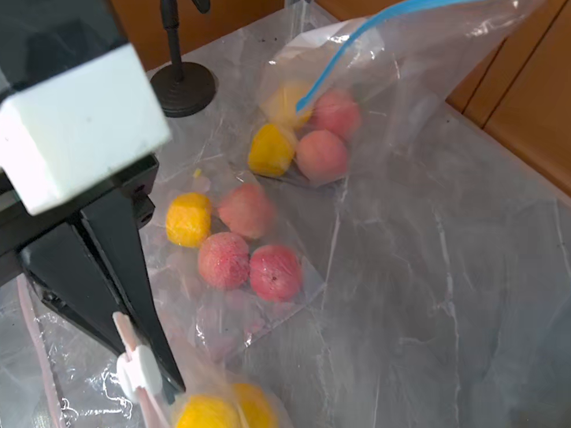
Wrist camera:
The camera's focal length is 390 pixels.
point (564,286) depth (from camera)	0.52 metres
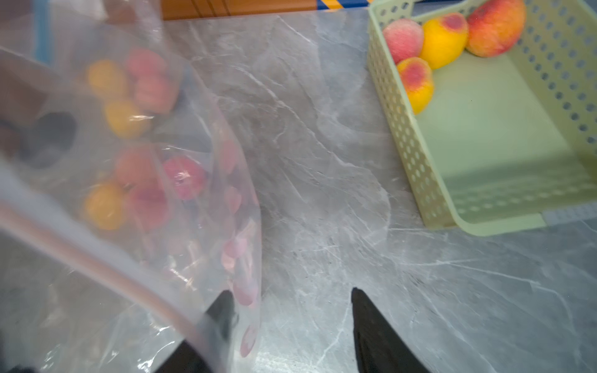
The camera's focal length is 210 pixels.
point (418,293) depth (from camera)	0.24 metres
